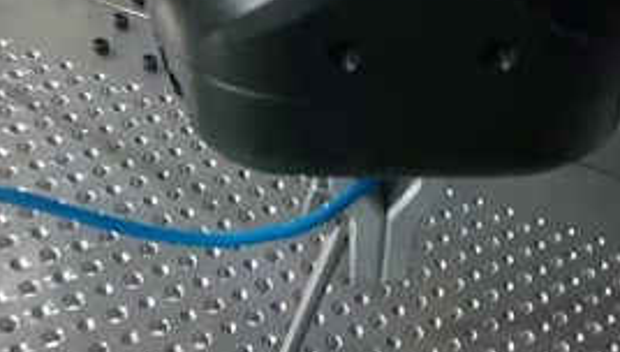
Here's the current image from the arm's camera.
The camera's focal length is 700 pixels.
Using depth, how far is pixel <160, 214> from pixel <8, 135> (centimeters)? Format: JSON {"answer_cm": 9.2}
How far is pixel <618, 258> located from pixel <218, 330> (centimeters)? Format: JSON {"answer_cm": 25.6}
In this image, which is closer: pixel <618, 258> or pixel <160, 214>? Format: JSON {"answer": "pixel <160, 214>"}
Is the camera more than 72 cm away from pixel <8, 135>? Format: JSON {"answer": false}
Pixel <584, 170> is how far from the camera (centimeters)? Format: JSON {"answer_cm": 47.8}
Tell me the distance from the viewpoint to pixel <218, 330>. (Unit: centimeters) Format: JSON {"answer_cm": 32.5}
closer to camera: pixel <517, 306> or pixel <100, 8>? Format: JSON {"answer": "pixel <517, 306>"}
